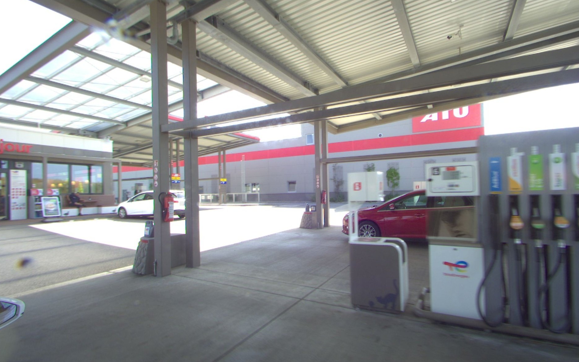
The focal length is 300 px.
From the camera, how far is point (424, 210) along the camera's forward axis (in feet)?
24.5

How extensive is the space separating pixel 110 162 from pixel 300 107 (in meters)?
18.9

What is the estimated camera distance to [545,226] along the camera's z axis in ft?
9.13

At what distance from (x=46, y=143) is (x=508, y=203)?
65.9ft

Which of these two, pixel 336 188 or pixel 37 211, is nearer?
pixel 37 211

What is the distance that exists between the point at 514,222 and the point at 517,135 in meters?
0.83

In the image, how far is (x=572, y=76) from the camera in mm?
3200

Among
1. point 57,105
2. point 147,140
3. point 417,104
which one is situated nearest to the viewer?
point 417,104

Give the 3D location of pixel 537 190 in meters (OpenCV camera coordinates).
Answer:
(2.42, 0.09, 2.93)

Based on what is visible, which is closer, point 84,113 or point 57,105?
point 57,105

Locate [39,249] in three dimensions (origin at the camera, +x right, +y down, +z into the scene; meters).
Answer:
(-6.59, 1.74, 8.04)

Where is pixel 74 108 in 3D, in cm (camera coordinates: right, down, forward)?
(-1017, -329, 1445)

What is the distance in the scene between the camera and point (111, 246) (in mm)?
8379

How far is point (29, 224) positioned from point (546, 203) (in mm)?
17143

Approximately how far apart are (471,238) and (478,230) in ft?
0.43

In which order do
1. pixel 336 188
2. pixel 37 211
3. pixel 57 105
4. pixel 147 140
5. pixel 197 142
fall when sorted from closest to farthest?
pixel 197 142, pixel 57 105, pixel 37 211, pixel 147 140, pixel 336 188

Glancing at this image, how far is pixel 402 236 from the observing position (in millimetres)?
7702

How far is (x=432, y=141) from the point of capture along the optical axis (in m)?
27.7

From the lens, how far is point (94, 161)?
59.8 feet

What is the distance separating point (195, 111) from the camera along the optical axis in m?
6.02

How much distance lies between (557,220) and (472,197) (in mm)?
729

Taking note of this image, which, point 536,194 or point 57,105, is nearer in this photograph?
point 536,194

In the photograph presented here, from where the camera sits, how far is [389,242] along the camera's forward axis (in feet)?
27.9
